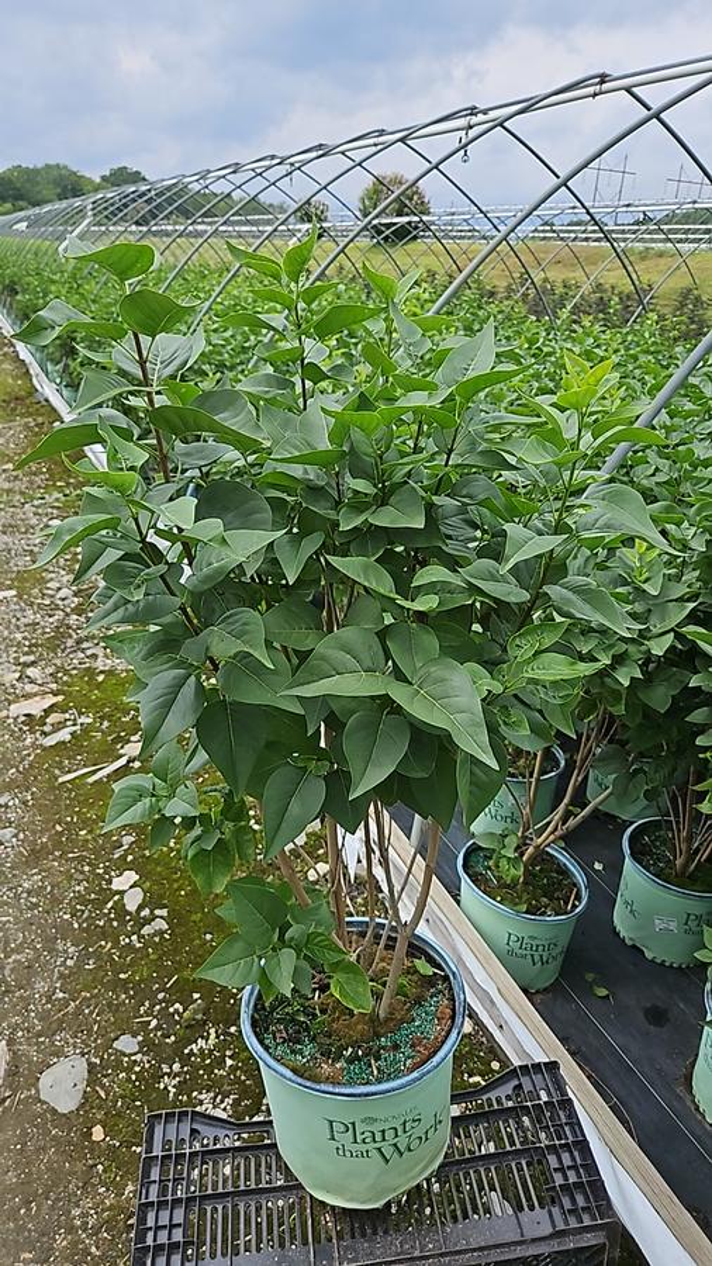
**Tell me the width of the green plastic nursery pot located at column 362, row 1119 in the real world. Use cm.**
31.7cm.

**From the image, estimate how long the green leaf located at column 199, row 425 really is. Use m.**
0.110m.

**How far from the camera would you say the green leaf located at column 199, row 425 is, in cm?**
106.6cm.

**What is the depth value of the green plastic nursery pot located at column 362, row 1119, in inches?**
54.2in.

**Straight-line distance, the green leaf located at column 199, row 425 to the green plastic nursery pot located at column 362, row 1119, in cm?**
86.1cm.

